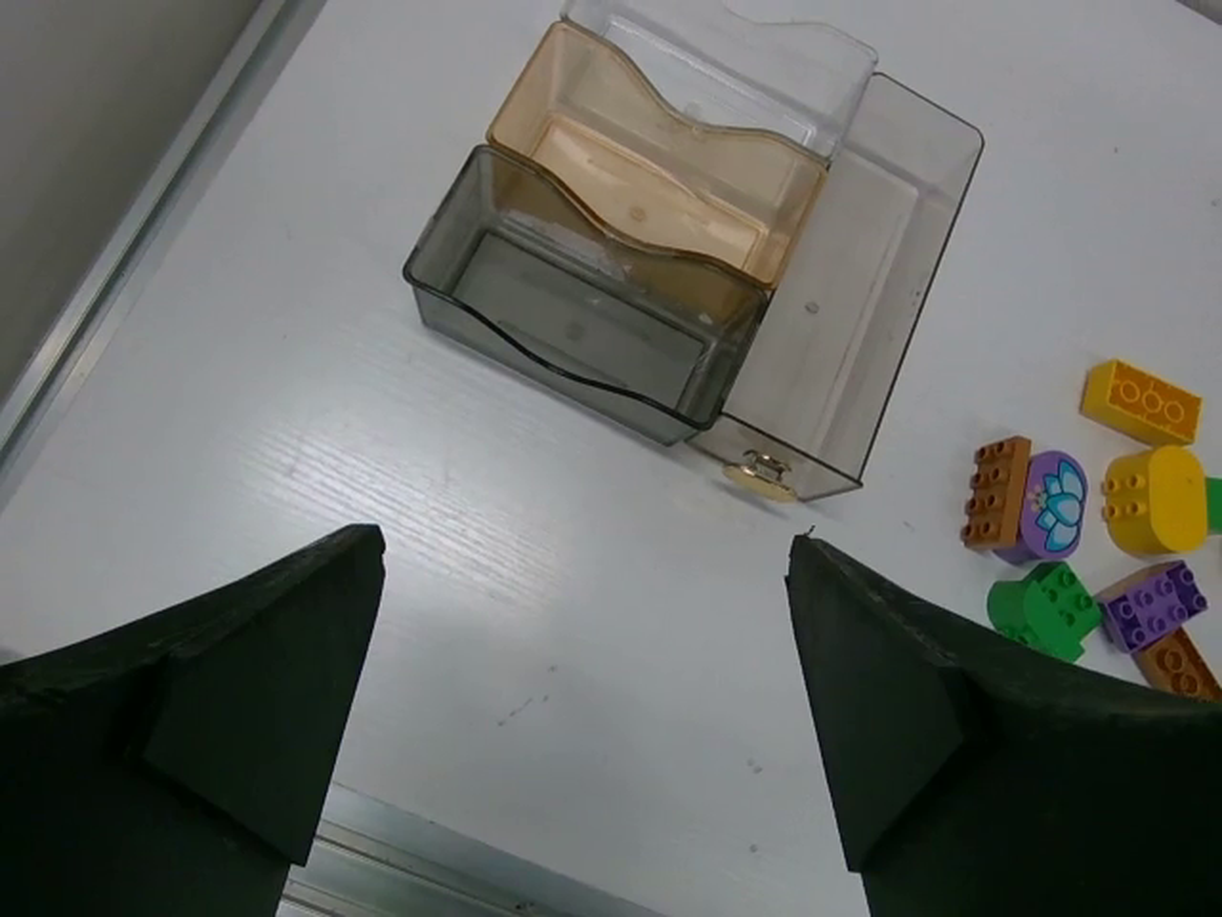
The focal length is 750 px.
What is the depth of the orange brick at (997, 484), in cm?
42.9
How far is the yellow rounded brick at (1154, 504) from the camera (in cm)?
43.7
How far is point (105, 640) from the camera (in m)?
0.09
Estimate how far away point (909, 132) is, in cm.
44.4
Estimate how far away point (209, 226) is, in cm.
39.1
